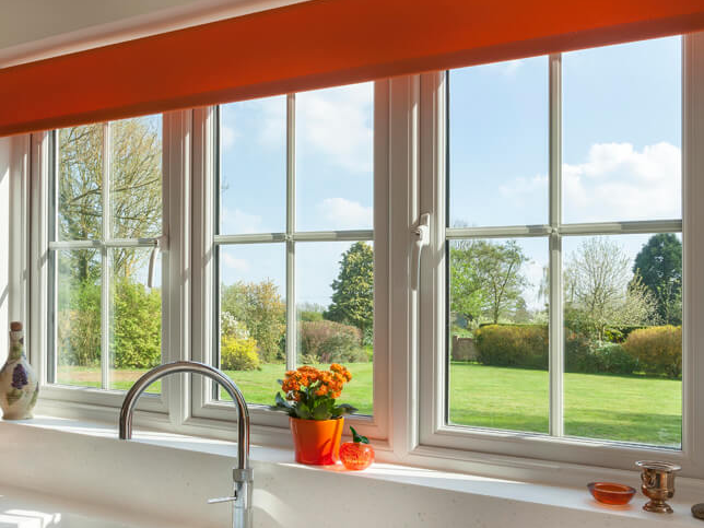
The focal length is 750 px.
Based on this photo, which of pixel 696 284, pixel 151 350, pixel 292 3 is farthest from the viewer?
pixel 151 350

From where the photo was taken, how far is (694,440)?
4.77 feet

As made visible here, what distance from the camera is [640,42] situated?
145 cm

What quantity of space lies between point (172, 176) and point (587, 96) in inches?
44.9

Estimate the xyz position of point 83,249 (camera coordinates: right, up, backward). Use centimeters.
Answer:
(-84, 4, -231)

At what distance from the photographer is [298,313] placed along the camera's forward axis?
194cm

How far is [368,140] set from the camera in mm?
1832

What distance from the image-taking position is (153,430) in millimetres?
2129

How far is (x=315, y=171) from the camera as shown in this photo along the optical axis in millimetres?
1920

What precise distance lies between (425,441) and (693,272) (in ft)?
2.22

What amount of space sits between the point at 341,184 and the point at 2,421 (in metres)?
1.23

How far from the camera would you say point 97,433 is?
6.67 ft

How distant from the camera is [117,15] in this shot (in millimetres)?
1988

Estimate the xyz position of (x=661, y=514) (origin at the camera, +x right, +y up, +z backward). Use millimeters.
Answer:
(544, -440, -1342)

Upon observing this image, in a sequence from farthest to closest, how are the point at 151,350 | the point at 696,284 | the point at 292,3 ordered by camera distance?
the point at 151,350 > the point at 292,3 > the point at 696,284

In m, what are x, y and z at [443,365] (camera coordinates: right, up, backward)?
(0.21, -0.23, -1.73)

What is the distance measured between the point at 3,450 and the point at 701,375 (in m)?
1.85

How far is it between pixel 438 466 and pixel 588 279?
1.72 ft

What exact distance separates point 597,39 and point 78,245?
1.63 meters

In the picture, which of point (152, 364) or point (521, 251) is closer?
point (521, 251)

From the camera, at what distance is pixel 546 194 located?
1.62 meters

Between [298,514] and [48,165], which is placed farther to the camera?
[48,165]

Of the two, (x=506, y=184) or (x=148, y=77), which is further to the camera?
(x=148, y=77)
